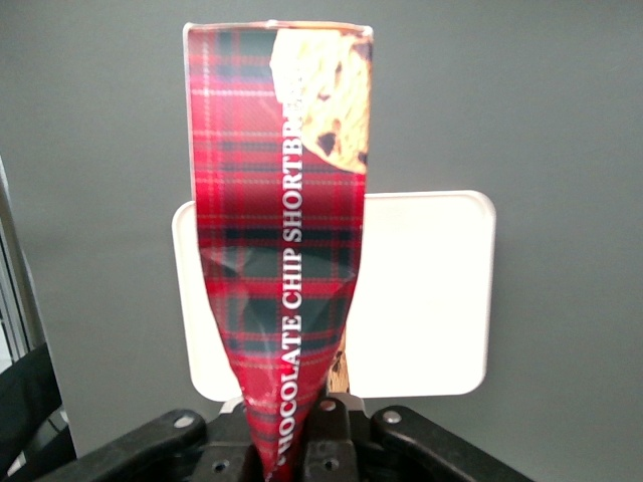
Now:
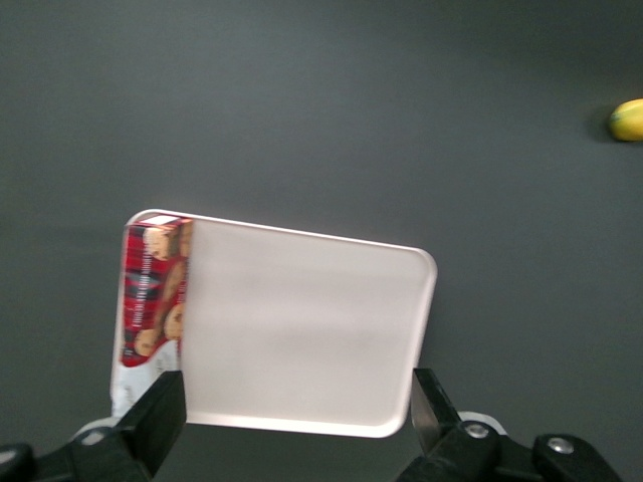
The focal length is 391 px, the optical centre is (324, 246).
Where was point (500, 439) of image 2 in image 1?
on the gripper
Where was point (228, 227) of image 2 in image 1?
hidden
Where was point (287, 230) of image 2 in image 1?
hidden
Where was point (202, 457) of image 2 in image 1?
hidden
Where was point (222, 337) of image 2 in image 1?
hidden
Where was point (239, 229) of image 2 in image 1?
hidden
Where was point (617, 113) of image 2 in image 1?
out of view
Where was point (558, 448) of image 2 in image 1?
on the gripper
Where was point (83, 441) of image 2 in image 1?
on the gripper
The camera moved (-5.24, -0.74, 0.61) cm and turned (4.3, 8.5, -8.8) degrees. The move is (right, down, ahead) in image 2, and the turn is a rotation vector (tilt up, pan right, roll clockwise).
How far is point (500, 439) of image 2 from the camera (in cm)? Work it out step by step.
Match in image 1: it moves with the camera, so can't triangulate
Depth by eye ≈ 10.1 cm
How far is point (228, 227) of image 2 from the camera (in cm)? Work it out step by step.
Match in image 1: hidden, so can't triangulate
Depth by eye ≈ 45.6 cm
